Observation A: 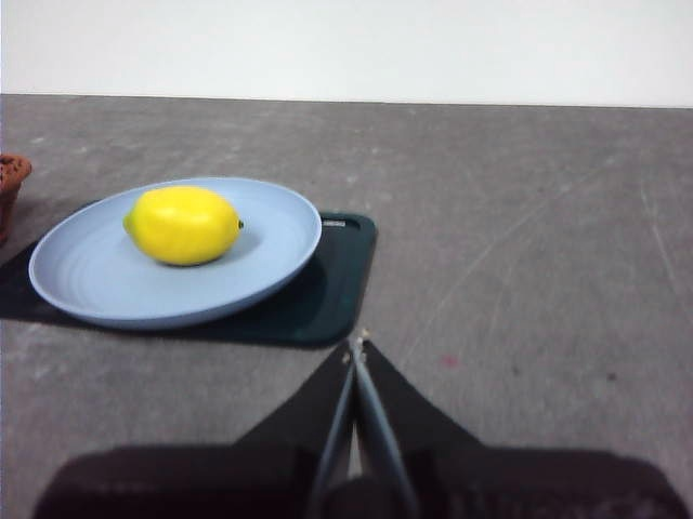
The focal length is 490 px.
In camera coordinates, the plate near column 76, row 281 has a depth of 33.9 centimeters.
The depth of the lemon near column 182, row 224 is 33.1 centimeters.
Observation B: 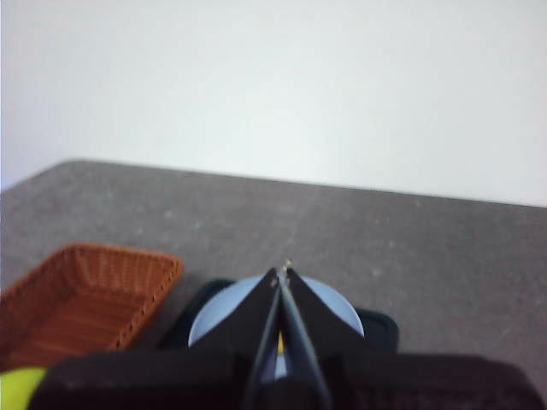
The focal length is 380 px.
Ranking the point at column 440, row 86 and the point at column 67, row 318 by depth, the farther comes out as the point at column 440, row 86.
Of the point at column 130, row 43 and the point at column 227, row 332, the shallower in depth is the point at column 227, row 332.
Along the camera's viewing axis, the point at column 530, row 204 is 72.8 centimeters out.
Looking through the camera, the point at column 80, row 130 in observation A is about 63.8 centimeters away.
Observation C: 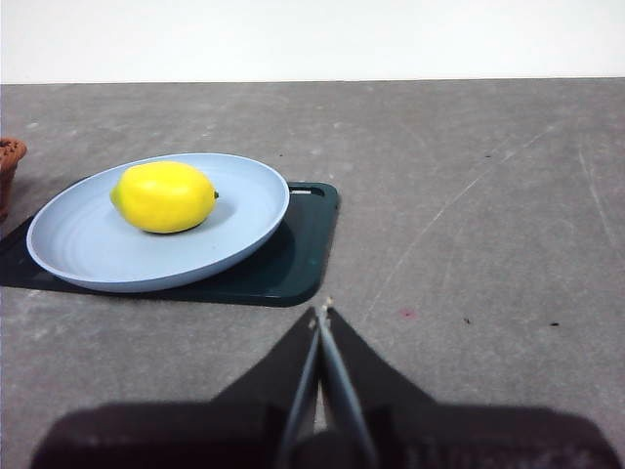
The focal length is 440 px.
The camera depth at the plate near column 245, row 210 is 37.8 centimeters.
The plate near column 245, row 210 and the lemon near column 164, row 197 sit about 7.1 centimeters from each other.
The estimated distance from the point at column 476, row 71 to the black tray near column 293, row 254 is 51.6 centimeters.
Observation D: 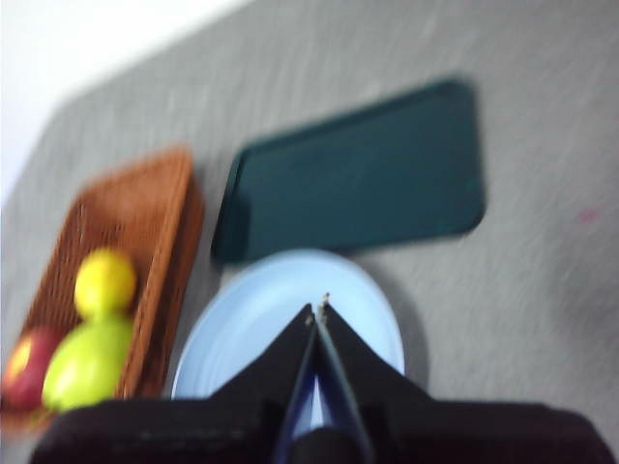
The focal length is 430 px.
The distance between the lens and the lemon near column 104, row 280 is 44.1 centimeters.
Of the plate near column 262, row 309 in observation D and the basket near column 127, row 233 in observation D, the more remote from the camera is the basket.
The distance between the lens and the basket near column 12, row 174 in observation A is 37.9 centimeters.
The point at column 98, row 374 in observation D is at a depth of 37.1 centimeters.
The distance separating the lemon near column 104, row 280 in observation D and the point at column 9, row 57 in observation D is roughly 70.9 centimeters.
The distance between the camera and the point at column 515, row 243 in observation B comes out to 62.2 centimeters.
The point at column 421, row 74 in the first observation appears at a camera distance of 70.0 centimeters.
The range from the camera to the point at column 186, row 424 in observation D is 5.4 centimeters.
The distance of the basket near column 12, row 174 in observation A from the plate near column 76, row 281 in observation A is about 11.6 centimeters.
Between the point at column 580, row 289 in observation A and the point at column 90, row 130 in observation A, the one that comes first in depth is the point at column 580, row 289 in observation A.
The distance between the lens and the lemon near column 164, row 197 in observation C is 33.0 centimeters.
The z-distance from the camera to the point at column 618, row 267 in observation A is 36.4 centimeters.
